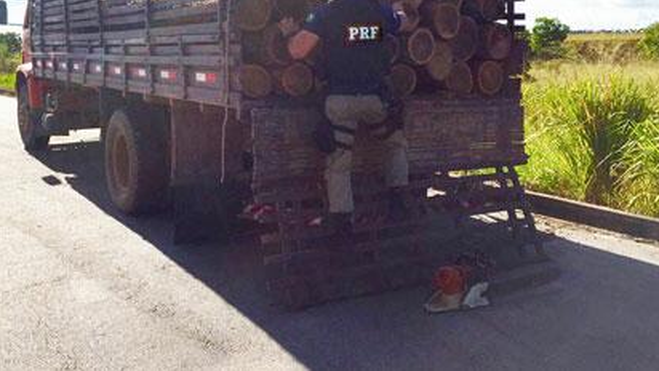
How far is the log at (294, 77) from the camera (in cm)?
477.7
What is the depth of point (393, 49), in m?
5.027
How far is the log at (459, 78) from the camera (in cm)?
536.3
